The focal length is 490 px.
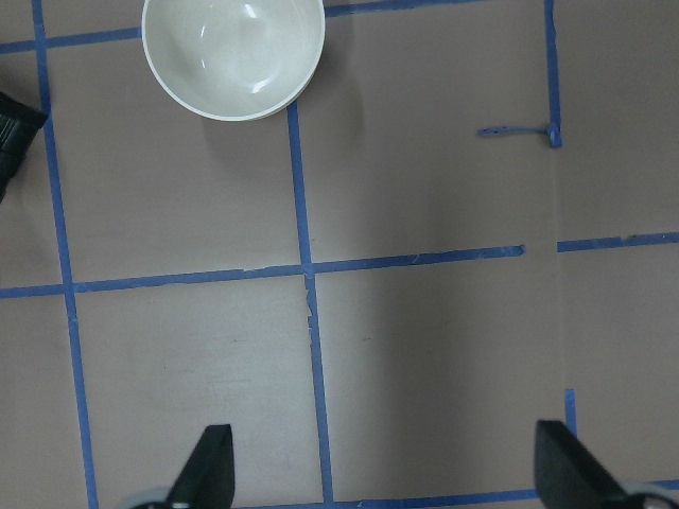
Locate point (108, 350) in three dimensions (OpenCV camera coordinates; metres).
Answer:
(-0.233, 0.094, 0.491)

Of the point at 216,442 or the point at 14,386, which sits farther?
the point at 14,386

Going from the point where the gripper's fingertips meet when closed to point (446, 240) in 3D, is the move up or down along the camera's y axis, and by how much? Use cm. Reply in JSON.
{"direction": "up", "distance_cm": 7.3}

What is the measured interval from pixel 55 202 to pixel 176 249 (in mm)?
129

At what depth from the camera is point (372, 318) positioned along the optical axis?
476 mm

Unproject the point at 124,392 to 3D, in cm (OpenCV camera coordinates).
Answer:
(-21.8, 13.7, 49.3)

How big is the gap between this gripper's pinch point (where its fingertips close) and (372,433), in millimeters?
344

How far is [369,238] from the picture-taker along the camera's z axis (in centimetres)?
47.2

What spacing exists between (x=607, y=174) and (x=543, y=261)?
9.9 centimetres

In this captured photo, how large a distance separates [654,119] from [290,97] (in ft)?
1.098

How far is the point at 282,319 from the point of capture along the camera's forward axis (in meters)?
0.481

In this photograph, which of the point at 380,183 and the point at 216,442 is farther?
the point at 380,183

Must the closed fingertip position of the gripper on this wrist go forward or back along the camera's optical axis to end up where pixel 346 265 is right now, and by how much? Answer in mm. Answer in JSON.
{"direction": "forward", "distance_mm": 314}

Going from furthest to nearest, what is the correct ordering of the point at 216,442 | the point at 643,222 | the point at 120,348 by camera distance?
the point at 120,348 → the point at 643,222 → the point at 216,442

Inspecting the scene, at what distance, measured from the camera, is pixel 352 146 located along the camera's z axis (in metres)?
0.467

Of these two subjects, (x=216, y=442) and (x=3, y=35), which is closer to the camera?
(x=216, y=442)

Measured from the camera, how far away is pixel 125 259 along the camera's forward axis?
484 millimetres

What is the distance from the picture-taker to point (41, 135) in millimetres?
480

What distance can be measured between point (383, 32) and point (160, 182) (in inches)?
10.07

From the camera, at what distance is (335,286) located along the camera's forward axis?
1.563 feet

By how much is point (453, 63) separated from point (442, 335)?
257 millimetres

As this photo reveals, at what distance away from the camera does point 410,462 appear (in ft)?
1.586

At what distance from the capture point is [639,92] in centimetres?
45.2

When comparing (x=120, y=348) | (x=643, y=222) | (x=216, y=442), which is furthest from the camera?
(x=120, y=348)

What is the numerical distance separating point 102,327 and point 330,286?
0.231 meters

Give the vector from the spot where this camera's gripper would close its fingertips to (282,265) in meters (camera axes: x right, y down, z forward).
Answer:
(-0.070, -0.049, 0.317)

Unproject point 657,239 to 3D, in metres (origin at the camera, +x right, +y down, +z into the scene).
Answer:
(0.295, -0.016, 0.459)
